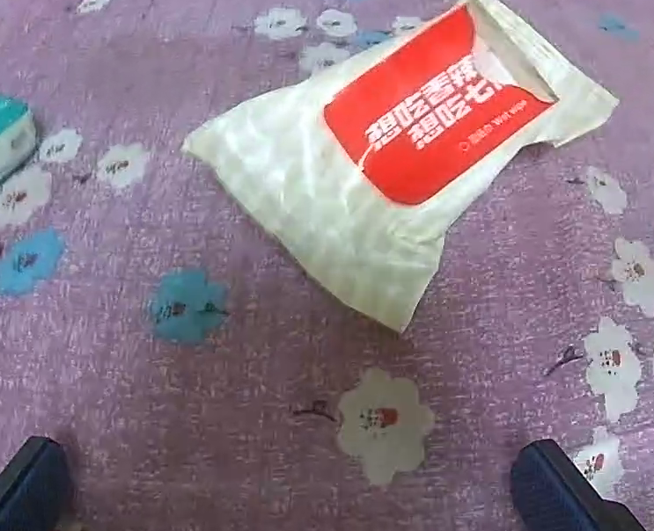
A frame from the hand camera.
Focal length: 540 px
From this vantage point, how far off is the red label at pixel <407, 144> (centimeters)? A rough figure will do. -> 14 centimeters
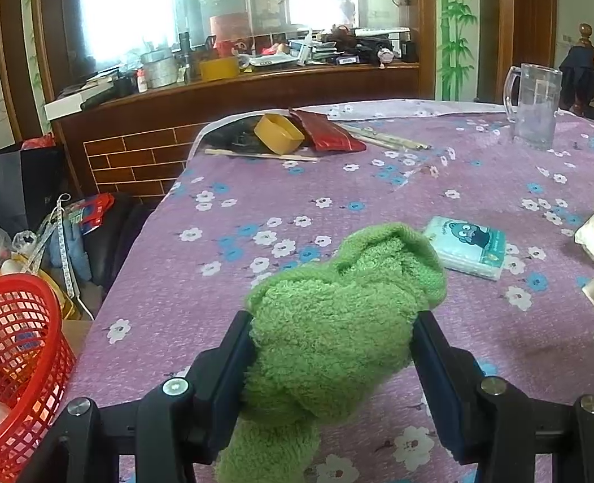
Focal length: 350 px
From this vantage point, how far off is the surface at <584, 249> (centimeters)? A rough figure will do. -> 27 centimeters
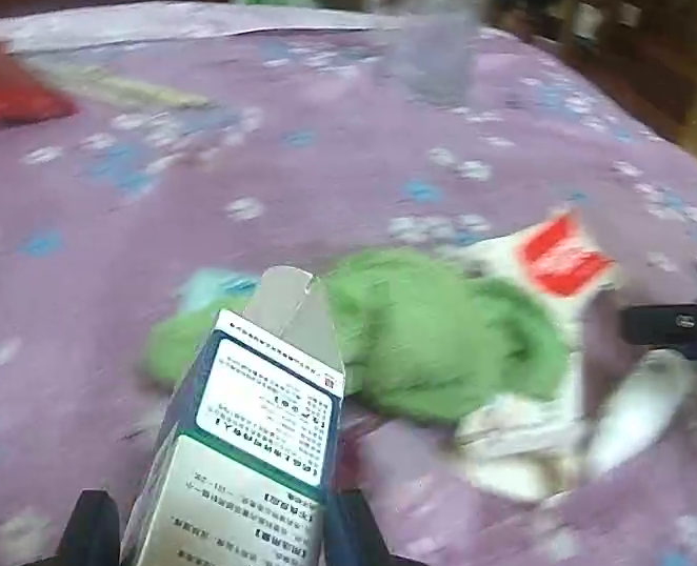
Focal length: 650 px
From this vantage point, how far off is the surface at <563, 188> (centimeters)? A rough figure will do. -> 51 centimeters
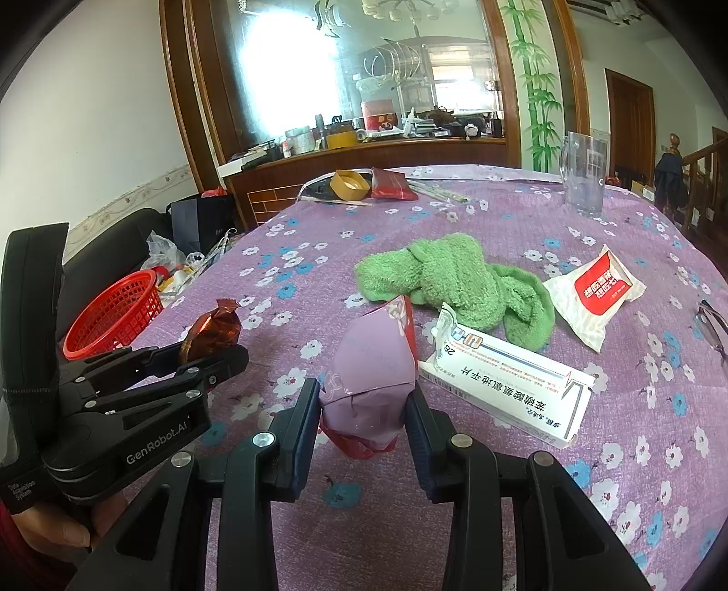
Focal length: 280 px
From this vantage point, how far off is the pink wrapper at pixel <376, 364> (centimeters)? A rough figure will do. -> 11 centimeters
